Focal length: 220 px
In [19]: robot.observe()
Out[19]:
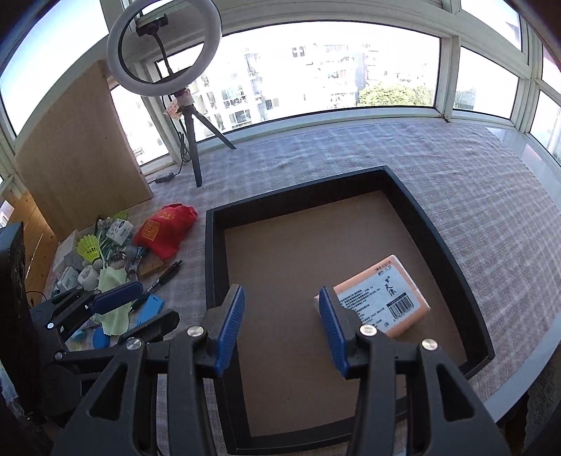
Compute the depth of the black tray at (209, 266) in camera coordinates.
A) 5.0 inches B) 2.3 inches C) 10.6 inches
C
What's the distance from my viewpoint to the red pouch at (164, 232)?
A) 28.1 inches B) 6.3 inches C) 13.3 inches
C
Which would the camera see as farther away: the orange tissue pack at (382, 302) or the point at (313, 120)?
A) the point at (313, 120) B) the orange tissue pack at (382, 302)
A
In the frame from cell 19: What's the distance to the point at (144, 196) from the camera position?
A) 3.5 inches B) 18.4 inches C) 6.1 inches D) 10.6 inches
B
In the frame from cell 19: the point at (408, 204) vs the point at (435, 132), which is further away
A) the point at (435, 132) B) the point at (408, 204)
A
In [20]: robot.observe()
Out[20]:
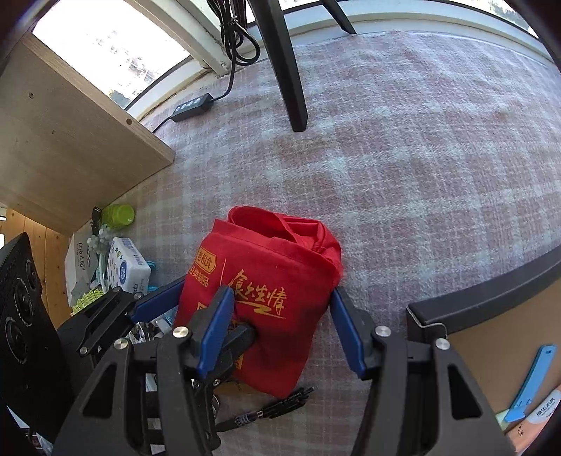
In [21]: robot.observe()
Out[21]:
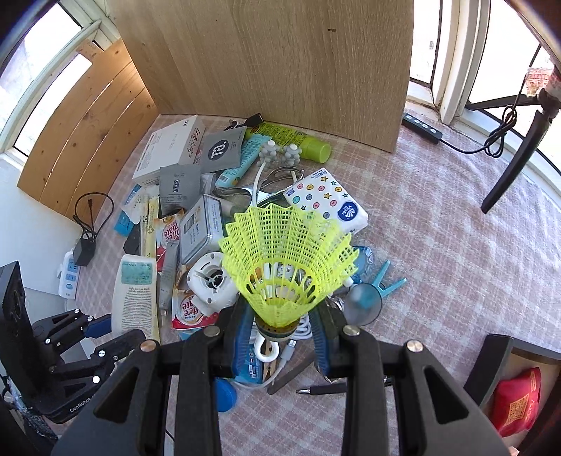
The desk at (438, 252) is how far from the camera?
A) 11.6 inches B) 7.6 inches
B
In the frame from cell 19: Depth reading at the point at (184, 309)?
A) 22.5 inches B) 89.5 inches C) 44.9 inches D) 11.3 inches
D
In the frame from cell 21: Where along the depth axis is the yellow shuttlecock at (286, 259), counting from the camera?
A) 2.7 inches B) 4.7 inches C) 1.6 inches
B
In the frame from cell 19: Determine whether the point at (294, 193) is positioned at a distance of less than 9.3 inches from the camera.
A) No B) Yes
A
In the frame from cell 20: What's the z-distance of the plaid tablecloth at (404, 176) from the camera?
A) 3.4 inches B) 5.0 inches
B
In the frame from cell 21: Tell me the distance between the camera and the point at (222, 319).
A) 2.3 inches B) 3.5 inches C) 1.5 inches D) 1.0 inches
B
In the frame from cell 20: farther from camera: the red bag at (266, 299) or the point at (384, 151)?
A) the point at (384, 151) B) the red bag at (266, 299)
A
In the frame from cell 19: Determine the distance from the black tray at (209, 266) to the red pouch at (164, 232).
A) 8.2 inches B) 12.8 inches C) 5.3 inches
C
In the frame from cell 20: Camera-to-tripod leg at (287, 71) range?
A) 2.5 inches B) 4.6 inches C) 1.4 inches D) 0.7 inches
B
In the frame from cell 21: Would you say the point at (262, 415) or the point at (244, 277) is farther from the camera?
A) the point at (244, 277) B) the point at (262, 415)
B
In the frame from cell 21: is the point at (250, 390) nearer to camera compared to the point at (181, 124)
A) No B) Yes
B
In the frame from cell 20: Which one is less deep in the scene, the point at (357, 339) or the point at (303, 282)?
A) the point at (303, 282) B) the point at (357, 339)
B
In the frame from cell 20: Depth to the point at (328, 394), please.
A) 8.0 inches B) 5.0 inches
B
